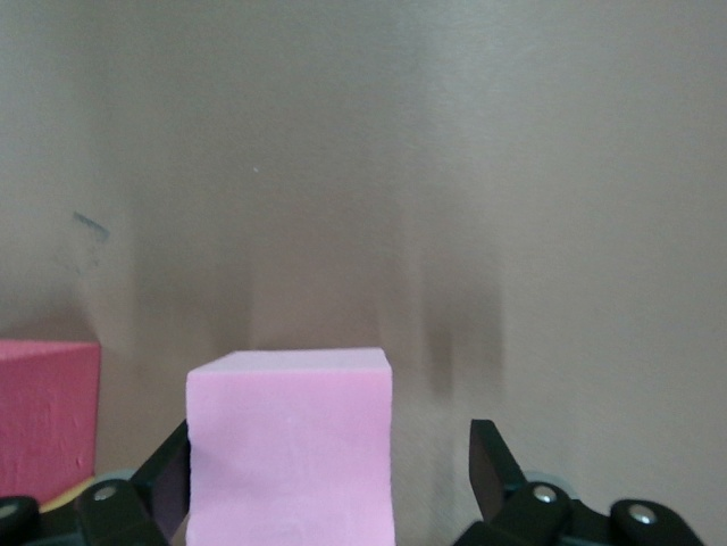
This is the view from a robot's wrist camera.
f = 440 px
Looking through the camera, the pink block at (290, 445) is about 12.9 cm away.
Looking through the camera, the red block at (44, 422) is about 16.7 cm away.
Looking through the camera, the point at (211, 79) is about 19.8 cm away.
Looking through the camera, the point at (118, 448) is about 19.4 cm away.
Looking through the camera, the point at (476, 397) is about 18.4 cm away.
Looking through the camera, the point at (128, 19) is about 20.2 cm away.
